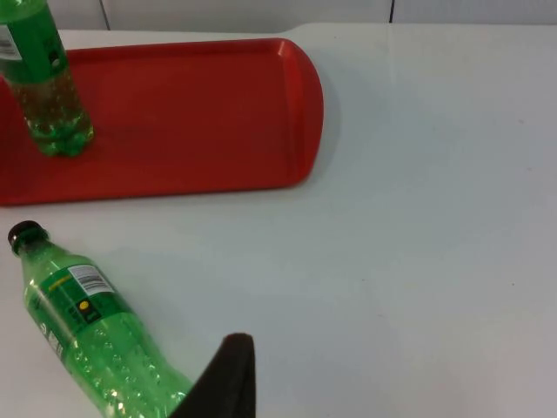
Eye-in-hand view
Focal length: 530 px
Of the surface at (227, 382) and the surface at (337, 132), the one nearer the lens is the surface at (227, 382).
From the camera, the surface at (164, 88) is more distant than the surface at (211, 283) by 17.6 centimetres.
In camera coordinates, the surface at (48, 201) has a depth of 52.3 centimetres.
The surface at (22, 129) lies at roughly 59.3 centimetres from the camera.
The surface at (334, 404) sits 38.8 centimetres from the camera.
